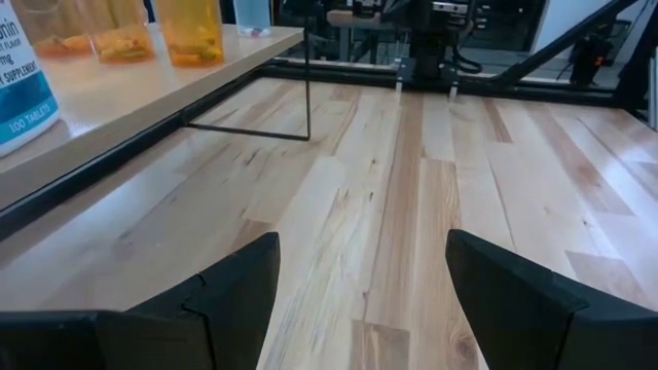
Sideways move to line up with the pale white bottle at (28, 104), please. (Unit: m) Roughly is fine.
left: 0.13 m
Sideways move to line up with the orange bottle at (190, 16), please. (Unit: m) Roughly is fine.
left: 0.12 m
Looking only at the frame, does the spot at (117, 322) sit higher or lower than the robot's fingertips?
lower
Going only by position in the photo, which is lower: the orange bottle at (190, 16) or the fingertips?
the fingertips
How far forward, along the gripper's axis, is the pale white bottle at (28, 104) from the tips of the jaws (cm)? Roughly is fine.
3 cm
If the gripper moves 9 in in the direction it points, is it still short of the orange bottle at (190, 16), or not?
nope
